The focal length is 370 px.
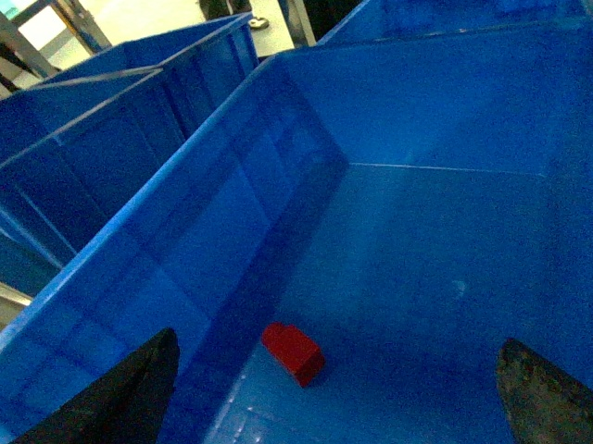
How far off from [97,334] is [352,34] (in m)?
0.61

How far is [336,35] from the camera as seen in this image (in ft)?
2.10

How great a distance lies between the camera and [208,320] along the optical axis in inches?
15.62

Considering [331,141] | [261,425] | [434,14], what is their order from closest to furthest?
1. [261,425]
2. [331,141]
3. [434,14]

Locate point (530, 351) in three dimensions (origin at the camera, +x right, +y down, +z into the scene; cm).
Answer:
(5.4, 2.9, 8.8)

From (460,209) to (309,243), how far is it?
173 millimetres

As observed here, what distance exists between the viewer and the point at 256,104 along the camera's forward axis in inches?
17.11

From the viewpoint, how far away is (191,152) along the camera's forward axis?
1.139ft

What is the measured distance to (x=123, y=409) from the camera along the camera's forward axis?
75 millimetres

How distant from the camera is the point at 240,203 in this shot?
427 mm

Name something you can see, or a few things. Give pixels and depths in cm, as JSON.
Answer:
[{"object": "small red plastic block", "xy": [294, 351], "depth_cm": 33.1}]

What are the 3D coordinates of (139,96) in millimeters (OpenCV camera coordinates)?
(-249, -201, 555)

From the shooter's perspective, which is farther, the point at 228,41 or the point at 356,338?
the point at 228,41

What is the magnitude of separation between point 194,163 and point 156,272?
0.11 metres

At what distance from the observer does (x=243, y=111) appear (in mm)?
414

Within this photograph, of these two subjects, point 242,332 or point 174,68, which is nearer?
point 242,332

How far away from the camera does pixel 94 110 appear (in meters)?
0.48

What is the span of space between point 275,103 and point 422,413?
37.4cm
